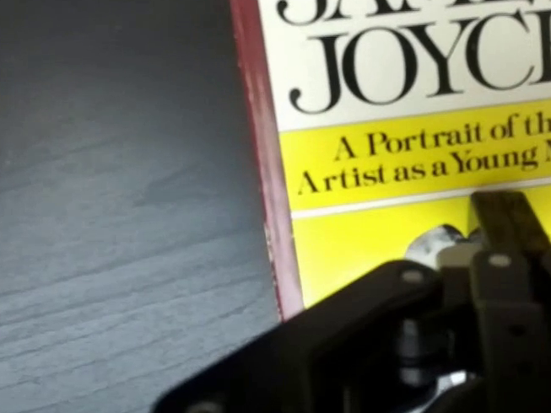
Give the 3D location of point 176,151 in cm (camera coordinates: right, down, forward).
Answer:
(-2.7, -1.6, 18.0)

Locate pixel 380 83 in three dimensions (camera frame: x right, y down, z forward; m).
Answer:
(0.027, -0.032, 0.158)

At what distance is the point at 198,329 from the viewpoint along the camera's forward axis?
194 mm

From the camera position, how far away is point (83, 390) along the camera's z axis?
0.201 meters

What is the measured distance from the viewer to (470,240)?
0.147 meters

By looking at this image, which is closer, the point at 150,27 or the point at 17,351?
the point at 150,27

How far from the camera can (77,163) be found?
0.182 metres

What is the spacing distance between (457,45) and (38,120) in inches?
4.50

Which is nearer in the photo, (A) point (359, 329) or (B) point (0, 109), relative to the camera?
(A) point (359, 329)

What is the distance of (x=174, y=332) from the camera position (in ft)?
0.637

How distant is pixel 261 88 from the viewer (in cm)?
16.0

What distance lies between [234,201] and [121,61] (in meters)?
0.048

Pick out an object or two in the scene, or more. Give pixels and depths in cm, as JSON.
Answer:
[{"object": "yellow book", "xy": [446, 153], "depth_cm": 16.1}]

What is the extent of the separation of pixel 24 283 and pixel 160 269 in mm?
38

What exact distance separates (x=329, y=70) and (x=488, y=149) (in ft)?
0.157

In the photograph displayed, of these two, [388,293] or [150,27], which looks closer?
[388,293]

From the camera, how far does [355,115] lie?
0.526 feet

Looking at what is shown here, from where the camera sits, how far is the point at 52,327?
0.196 metres
